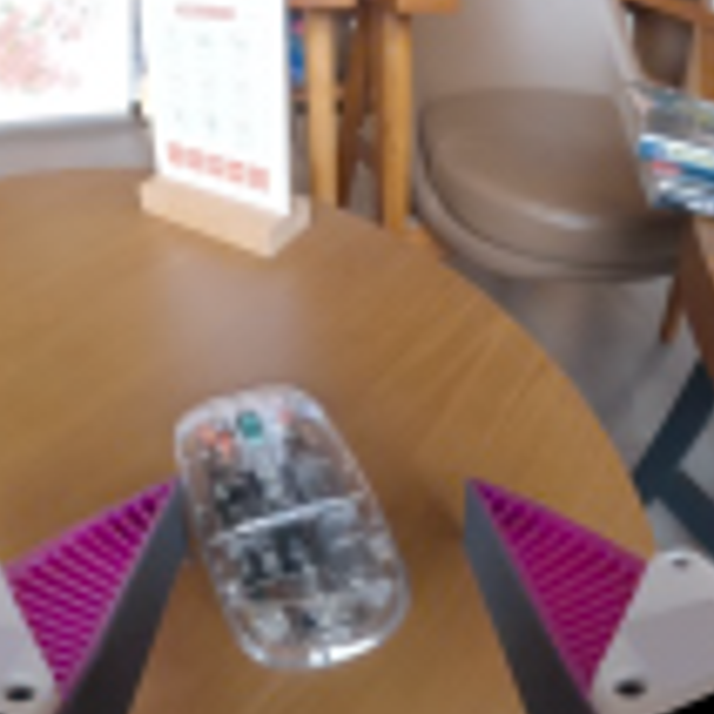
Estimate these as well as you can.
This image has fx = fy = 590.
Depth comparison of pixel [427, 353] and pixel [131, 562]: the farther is pixel [427, 353].
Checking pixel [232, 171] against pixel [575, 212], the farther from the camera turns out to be pixel [575, 212].
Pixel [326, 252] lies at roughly 33.7 centimetres from the camera.
